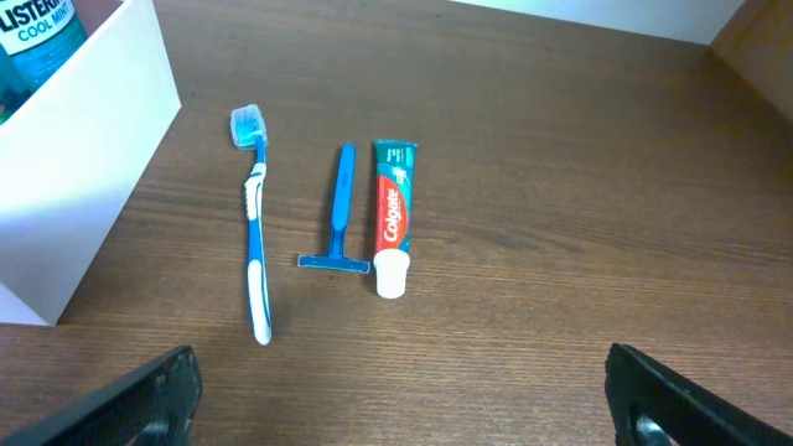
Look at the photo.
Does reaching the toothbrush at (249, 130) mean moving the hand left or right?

left

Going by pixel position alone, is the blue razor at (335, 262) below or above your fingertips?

above

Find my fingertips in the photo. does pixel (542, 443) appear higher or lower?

lower

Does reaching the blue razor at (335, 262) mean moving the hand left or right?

left

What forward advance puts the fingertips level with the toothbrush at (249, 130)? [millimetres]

232 mm

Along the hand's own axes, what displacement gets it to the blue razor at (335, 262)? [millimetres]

37 mm left, 56 mm down, 146 mm forward

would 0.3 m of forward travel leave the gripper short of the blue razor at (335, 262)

no

